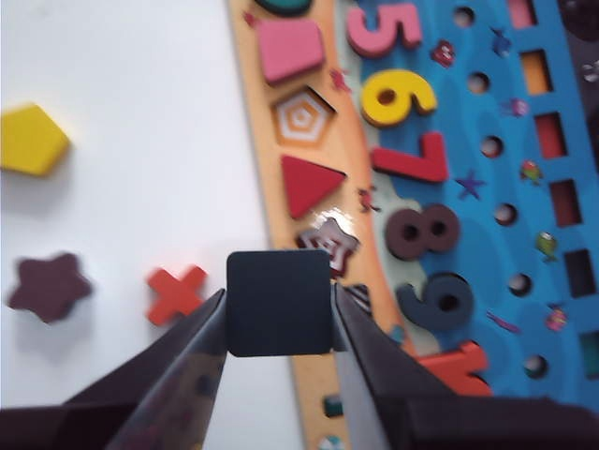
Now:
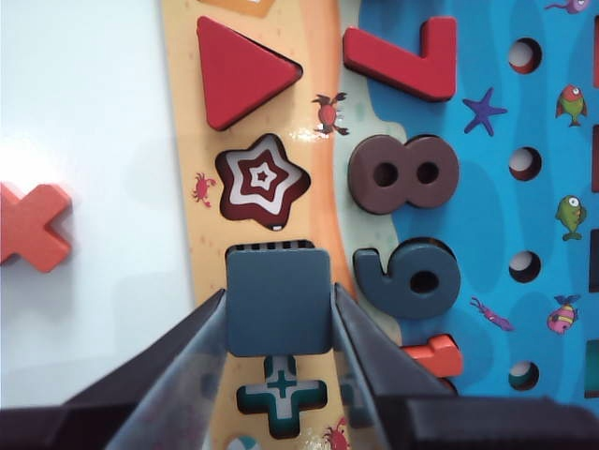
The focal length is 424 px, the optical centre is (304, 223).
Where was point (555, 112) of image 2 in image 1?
[520, 179]
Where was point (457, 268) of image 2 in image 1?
[470, 291]
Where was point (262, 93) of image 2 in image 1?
[324, 193]
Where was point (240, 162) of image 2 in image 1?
[310, 237]
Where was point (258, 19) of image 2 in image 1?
[316, 150]
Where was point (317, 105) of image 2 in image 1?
[359, 195]
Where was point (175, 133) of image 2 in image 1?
[270, 224]
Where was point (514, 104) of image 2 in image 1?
[490, 177]
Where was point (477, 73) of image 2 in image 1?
[461, 161]
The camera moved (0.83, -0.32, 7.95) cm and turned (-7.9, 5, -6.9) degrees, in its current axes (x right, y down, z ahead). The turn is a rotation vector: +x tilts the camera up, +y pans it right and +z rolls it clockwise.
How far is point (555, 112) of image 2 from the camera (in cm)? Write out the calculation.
Match in image 1: (520, 179)
Lens distortion: small
Without the rotation = (520, 179) rotated by (7.9, -5, 6.9) degrees = (486, 146)
Parallax in x = 486 − 555 = -69 px
Pixels from centre = 486 − 304 = 182 px
Depth = (focal length × move right − pixels from centre × move ahead) / parallax = (424 × 0.83 − 182 × 7.95) / (-69) = (351.92 − 1446.9) / (-69) = -1094.98 / (-69) = 15.9 cm
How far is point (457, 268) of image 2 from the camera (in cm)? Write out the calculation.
Match in image 1: (470, 291)
Lens distortion: small
Without the rotation = (470, 291) rotated by (7.9, -5, 6.9) degrees = (421, 247)
Parallax in x = 421 − 457 = -36 px
Pixels from centre = 421 − 304 = 117 px
Depth = (focal length × move right − pixels from centre × move ahead) / parallax = (424 × 0.83 − 117 × 7.95) / (-36) = (351.92 − 930.15) / (-36) = -578.23 / (-36) = 16.1 cm
